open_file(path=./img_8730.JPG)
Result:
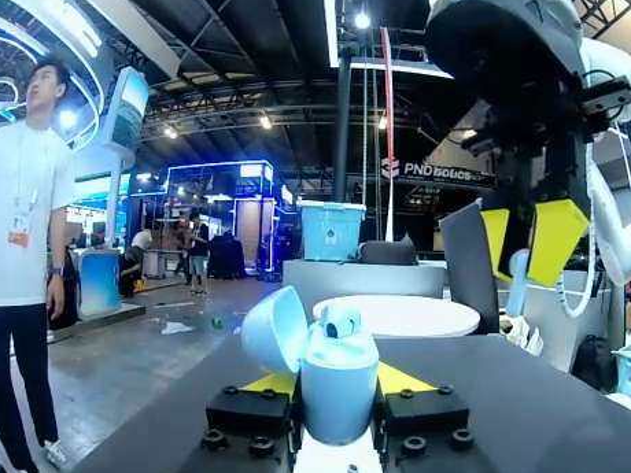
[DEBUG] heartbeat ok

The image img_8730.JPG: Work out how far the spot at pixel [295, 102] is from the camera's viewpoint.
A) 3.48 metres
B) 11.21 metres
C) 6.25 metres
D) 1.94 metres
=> C
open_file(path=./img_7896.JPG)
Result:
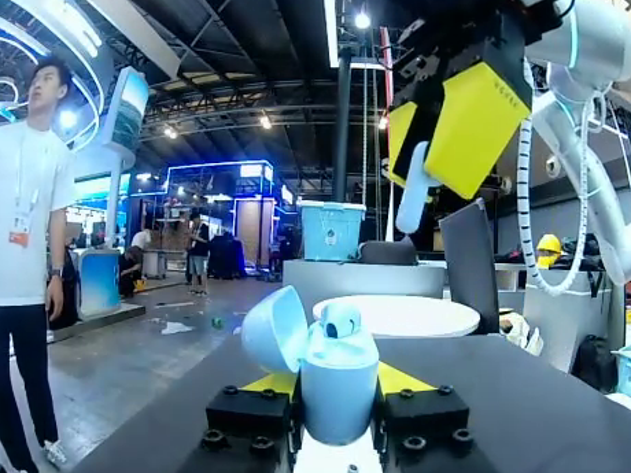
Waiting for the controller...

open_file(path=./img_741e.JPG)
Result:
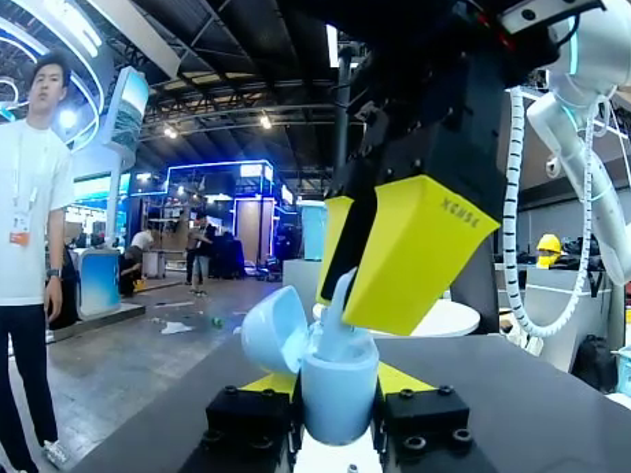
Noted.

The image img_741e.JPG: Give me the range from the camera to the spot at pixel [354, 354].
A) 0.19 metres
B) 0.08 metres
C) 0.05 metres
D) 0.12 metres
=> B
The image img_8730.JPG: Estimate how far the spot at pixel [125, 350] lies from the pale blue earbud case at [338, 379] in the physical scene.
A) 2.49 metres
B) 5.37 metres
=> A
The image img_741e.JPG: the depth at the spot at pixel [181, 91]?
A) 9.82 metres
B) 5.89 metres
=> B
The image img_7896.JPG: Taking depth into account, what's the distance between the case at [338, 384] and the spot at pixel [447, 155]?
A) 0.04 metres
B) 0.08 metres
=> B
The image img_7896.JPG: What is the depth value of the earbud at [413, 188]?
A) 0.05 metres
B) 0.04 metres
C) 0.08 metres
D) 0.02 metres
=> C
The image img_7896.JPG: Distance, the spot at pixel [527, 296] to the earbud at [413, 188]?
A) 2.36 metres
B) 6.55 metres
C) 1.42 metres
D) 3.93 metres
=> A
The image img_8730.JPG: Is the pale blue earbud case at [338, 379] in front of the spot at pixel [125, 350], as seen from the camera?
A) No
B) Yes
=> B
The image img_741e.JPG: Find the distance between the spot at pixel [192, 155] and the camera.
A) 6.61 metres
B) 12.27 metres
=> A
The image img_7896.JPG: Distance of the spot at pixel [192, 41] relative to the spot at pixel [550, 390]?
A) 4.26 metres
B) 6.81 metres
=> B
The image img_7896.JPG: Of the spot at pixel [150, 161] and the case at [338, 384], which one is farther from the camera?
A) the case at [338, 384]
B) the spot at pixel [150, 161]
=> B
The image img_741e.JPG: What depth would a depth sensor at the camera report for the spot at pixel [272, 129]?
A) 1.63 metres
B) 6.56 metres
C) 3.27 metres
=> B
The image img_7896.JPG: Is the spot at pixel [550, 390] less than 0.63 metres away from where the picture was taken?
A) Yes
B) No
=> A
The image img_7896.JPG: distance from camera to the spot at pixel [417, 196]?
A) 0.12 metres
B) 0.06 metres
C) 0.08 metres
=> C
